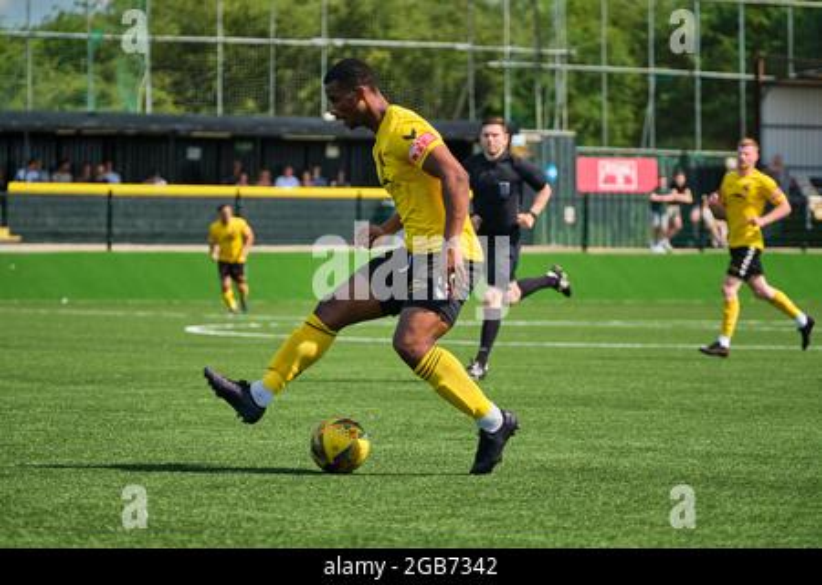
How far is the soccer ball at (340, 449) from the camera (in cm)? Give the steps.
Edges: (309, 445), (371, 445)
Real size ≈ 33.3 cm
Size in pixels = 371 - 309 = 62 px
Focal length ≈ 1900 px
Distance = focal length · real size / size in pixels = 1900 · 33.3 / 62 = 1020.5 cm
